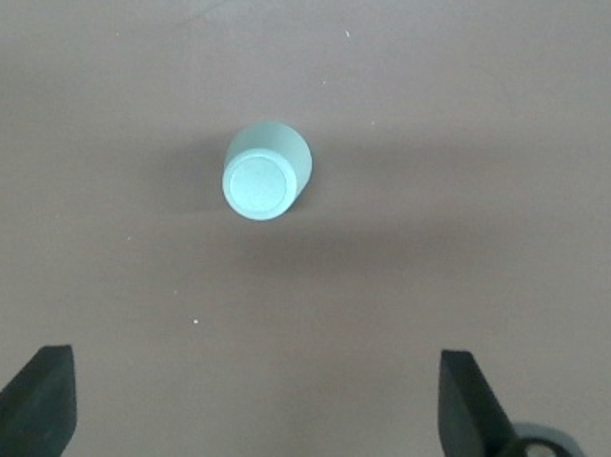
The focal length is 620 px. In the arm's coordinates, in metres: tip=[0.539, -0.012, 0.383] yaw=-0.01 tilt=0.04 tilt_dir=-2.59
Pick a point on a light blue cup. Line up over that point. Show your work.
Light blue cup: pixel (266, 170)
Spot straight below the gripper: (303, 151)
Gap right in the picture ~ -0.027 m
Gap up in the picture ~ -0.004 m
Picture right, in the arm's axes = (cos(yaw), sin(yaw)) = (cos(-0.01), sin(-0.01)) = (1.000, -0.010)
Picture up, in the arm's axes = (-sin(yaw), cos(yaw)) = (0.010, 1.000)
Move = gap right * picture right + gap up * picture up = -0.027 * (1.000, -0.010) + (-0.004) * (0.010, 1.000) = (-0.027, -0.004) m
Goal = tip + move = (0.539, -0.012) + (-0.027, -0.004) = (0.512, -0.016) m
Length of the move = sqrt((-0.027)**2 + (-0.004)**2) = 0.027 m
Already lined up (within 0.02 m)? 0.027 >= 0.02, so no
